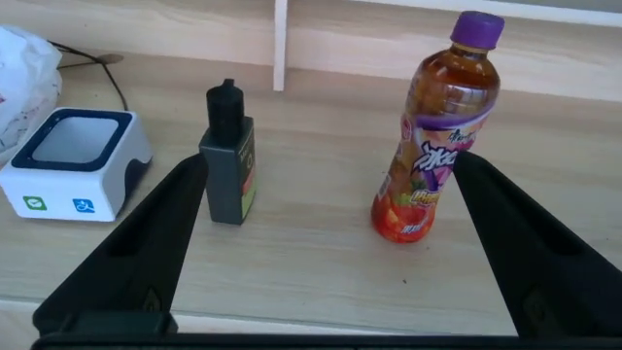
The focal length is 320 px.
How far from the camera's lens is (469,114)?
0.229m

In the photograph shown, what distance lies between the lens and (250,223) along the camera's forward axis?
348mm

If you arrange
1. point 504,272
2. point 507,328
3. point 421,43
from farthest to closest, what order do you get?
point 421,43 > point 507,328 > point 504,272

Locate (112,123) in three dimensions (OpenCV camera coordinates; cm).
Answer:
(-21.8, -5.8, 35.1)

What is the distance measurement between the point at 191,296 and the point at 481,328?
263 millimetres

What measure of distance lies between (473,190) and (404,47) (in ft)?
1.858

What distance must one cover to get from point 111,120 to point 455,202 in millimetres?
416

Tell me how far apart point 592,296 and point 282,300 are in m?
0.253

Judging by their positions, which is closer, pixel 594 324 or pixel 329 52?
pixel 594 324

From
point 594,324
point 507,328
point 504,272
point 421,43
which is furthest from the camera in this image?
point 421,43

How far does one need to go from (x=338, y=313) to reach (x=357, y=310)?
0.017 m

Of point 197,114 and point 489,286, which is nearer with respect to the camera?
point 489,286

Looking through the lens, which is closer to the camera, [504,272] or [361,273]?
[504,272]

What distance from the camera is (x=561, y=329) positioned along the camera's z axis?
0.069m

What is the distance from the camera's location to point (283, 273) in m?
0.306

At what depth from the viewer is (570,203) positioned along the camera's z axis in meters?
0.413

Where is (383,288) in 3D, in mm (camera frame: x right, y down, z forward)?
(72, 108, 303)

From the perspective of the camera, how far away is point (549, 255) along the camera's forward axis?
7.4 cm

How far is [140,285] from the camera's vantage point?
7.2 cm

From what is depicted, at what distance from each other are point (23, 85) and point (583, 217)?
0.756 meters

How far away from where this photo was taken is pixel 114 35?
63.8 cm

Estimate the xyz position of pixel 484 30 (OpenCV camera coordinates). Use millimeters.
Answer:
(118, -98, 211)

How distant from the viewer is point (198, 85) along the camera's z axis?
56.8 cm
